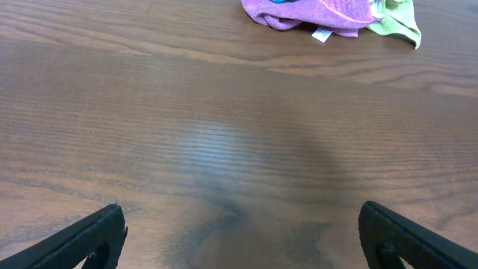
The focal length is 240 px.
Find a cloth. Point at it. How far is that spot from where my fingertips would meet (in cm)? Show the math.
Where the fingertips would meet: at (236, 222), depth: about 9.5 cm
Cloth: at (344, 15), depth: about 32.8 cm
Ahead = object depth - fingertip depth = 32.8 - 9.5 = 23.3 cm
Right of the fingertips: about 14.7 cm
Down from the fingertips: about -19.6 cm
Straight-line distance = sqrt(ahead^2 + right^2 + down^2) = sqrt(23.3^2 + 14.7^2 + (-19.6)^2) = 33.8 cm
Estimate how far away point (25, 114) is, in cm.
22.5
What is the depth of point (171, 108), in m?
0.249
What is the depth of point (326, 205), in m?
0.211
